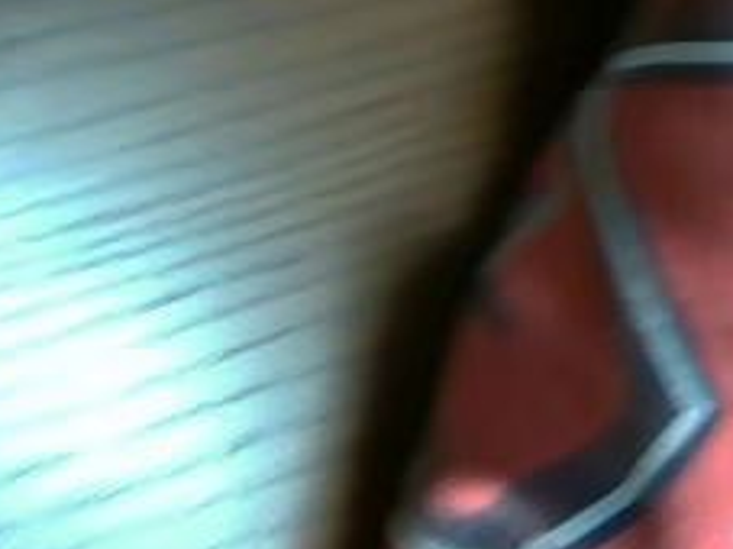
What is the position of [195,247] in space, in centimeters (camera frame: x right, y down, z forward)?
(-2.1, -0.3, 12.9)

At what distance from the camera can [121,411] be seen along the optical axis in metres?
0.135

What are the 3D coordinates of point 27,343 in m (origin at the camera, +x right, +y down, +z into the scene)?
(-0.039, 0.008, 0.125)

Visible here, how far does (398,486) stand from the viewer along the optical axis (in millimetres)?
166

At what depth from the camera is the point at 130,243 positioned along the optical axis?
0.410 feet

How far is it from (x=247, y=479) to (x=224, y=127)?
5.3 cm

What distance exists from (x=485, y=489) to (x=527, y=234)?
0.110 ft

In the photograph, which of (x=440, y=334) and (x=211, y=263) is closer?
(x=211, y=263)

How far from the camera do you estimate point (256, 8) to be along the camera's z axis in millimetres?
119

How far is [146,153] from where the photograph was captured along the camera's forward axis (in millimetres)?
121

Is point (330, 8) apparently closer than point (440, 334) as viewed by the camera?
Yes

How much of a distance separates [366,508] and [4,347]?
0.212 feet

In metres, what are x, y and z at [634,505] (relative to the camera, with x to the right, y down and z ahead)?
(0.033, 0.028, 0.127)

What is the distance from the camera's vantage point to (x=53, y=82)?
0.113 m

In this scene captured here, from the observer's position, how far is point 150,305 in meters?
0.130

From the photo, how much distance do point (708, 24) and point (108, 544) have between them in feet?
0.334

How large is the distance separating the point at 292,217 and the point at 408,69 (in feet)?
0.078

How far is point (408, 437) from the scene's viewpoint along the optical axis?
0.162m

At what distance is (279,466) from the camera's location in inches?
5.98

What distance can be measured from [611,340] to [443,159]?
1.33 inches
